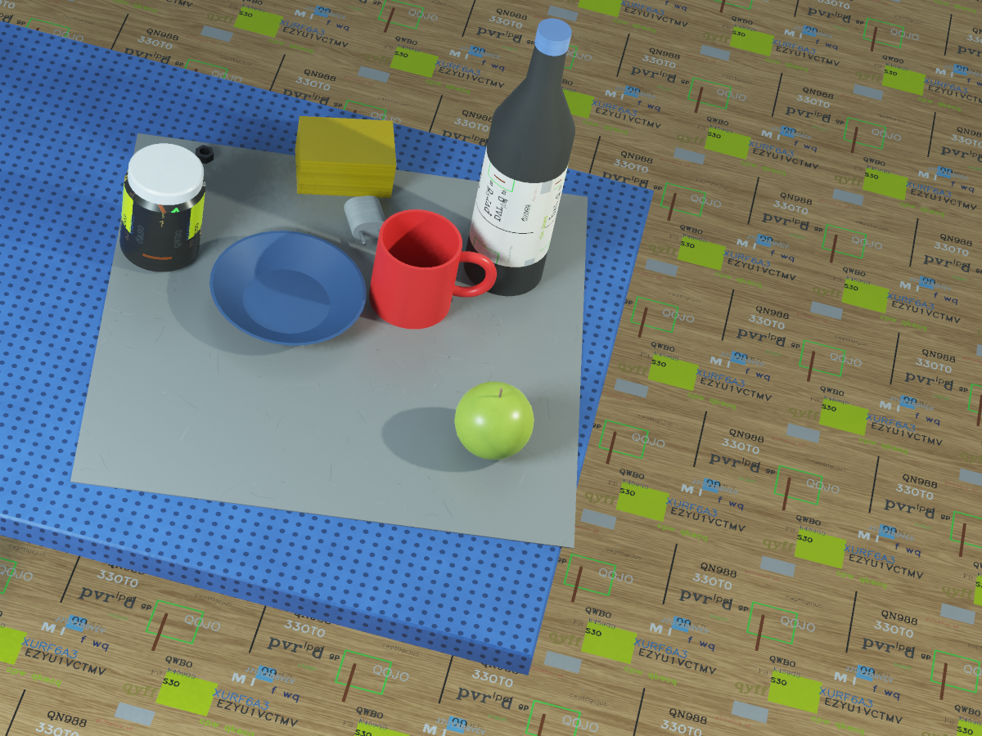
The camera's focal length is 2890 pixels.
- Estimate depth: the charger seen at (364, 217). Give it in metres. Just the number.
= 2.73
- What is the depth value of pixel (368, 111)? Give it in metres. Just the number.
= 3.94
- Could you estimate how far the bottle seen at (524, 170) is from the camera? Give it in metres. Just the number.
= 2.60
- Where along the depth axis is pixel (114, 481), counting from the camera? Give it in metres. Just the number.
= 2.50
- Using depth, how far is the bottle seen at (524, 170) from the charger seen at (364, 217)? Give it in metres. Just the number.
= 0.20
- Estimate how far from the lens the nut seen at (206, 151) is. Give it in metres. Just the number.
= 2.79
